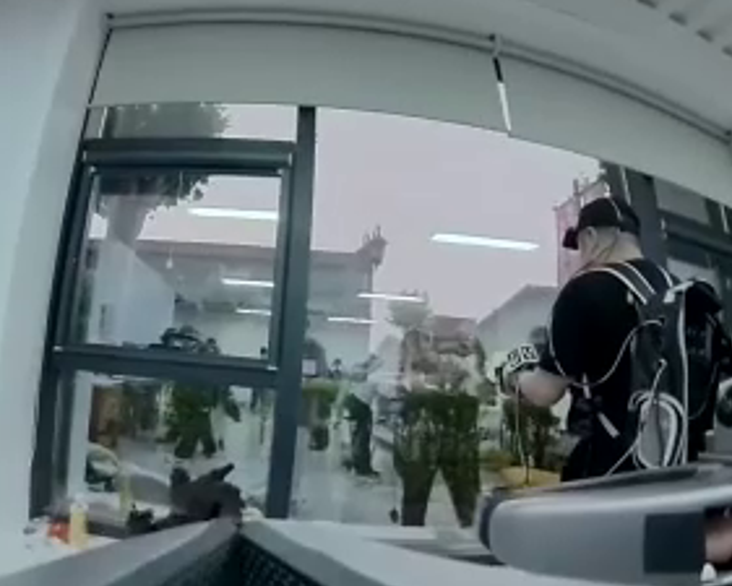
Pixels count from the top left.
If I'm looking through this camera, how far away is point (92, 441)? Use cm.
121 centimetres
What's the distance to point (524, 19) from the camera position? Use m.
1.62 metres
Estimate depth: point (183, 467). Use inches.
50 inches
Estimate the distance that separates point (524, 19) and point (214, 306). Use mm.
1805 millimetres
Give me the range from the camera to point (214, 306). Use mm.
1347 millimetres
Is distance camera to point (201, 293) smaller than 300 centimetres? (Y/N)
Y
